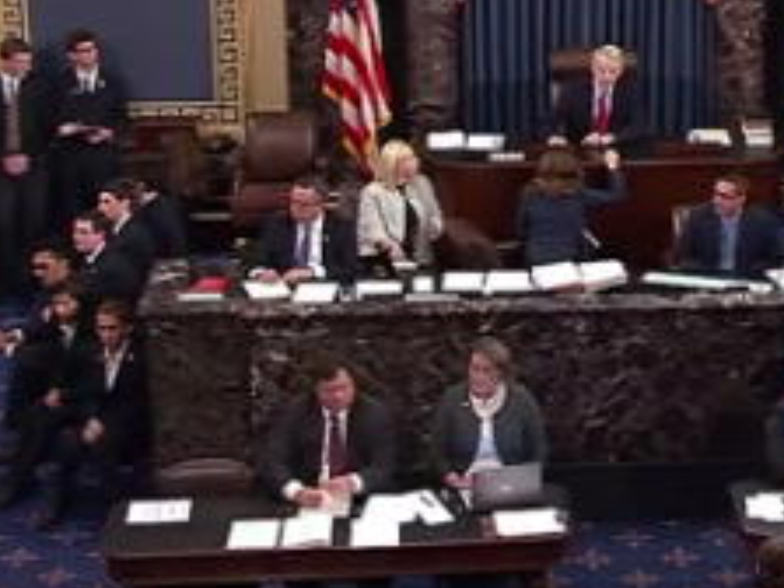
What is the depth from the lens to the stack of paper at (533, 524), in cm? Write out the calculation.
Opposite edges: (492, 524), (564, 520)
Physical span across the view ~ 28.9 cm
Span in pixels = sqrt((564 - 492)**2 + (524 - 520)**2) = 72 px
Focal length ~ 2050 px
Depth = focal length * physical span / span in pixels = 2050 * 28.9 / 72 = 822.8 cm
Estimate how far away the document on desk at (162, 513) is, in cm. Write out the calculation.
Opposite edges: (125, 513), (192, 510)
Physical span across the view ~ 27.2 cm
Span in pixels = sqrt((192 - 125)**2 + (513 - 510)**2) = 67 px
Depth = focal length * physical span / span in pixels = 2050 * 27.2 / 67 = 832.2 cm
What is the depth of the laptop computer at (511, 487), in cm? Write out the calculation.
Opposite edges: (470, 492), (543, 482)
Physical span across the view ~ 30.3 cm
Span in pixels = sqrt((543 - 470)**2 + (492 - 482)**2) = 74 px
Depth = focal length * physical span / span in pixels = 2050 * 30.3 / 74 = 839.4 cm
